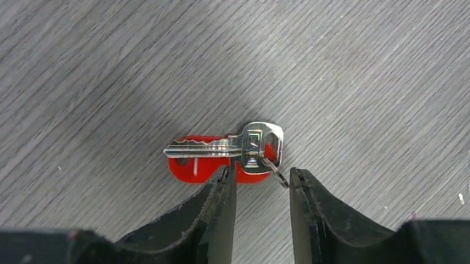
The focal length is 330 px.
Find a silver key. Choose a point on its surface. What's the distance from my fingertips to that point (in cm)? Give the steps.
Where the fingertips would meet: at (264, 175), depth ≈ 14.9 cm
Silver key: at (243, 147), depth ≈ 15.2 cm
Ahead = object depth − fingertip depth = 15.2 − 14.9 = 0.3 cm
Right of the fingertips ≈ -1.0 cm
Down from the fingertips ≈ -1.2 cm
Straight-line distance = √(ahead² + right² + down²) = √(0.3² + (-1.0)² + (-1.2)²) = 1.6 cm
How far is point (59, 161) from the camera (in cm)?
13.6
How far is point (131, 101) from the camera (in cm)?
13.8
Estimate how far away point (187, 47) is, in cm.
13.9
